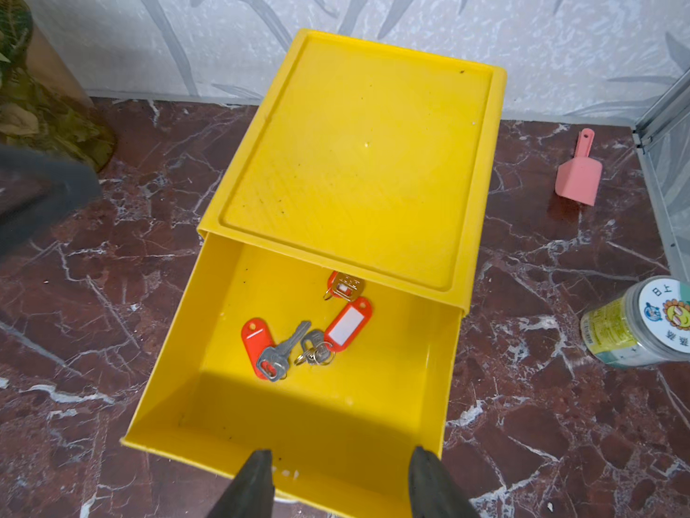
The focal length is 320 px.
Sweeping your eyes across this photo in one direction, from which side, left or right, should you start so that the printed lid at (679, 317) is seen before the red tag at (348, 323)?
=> Right
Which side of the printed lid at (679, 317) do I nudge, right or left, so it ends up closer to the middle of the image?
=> Right
